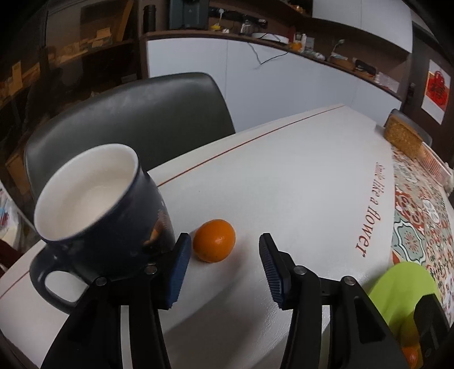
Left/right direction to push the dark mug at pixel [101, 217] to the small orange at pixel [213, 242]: right.
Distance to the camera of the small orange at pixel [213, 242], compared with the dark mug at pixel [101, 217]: farther.
